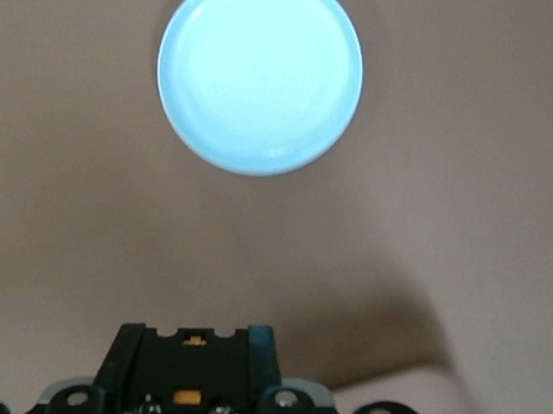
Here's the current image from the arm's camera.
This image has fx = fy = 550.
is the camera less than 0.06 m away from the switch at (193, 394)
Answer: no
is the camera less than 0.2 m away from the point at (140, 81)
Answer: no
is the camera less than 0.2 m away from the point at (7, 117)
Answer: no
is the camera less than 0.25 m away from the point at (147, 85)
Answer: no
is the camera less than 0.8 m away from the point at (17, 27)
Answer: yes
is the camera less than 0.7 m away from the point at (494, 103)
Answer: yes
